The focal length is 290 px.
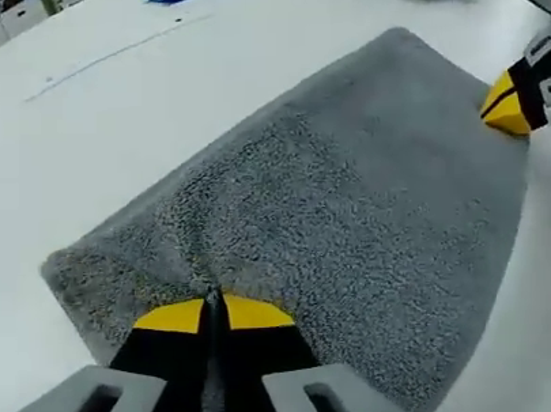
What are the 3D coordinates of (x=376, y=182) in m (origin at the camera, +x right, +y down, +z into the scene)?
(0.054, -0.011, 0.148)

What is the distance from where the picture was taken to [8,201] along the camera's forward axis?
0.16 m

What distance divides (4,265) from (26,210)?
4.9cm

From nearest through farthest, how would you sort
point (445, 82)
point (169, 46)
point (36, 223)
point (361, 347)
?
1. point (361, 347)
2. point (36, 223)
3. point (445, 82)
4. point (169, 46)

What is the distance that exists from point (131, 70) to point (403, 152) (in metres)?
0.27

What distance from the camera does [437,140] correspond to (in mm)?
164

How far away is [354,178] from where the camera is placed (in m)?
0.15

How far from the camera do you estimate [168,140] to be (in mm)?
190

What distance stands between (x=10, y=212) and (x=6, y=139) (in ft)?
0.41

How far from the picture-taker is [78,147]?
191 mm

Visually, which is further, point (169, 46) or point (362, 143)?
point (169, 46)

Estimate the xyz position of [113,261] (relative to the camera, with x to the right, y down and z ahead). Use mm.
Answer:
(-74, 28, 118)

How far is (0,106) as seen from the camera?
0.25 metres

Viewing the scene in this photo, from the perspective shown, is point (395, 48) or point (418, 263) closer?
point (418, 263)

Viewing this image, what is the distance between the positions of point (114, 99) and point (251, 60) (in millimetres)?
136

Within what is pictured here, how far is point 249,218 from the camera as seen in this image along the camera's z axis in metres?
0.14

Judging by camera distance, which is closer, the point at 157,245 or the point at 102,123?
the point at 157,245

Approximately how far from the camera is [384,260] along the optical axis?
0.13 m

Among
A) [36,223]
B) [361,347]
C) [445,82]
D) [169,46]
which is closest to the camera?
[361,347]

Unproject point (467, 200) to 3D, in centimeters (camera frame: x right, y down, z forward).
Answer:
(11.5, 0.1, 14.4)

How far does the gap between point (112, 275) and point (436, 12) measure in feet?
1.80

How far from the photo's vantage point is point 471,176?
0.498 ft

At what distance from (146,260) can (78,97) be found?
231mm
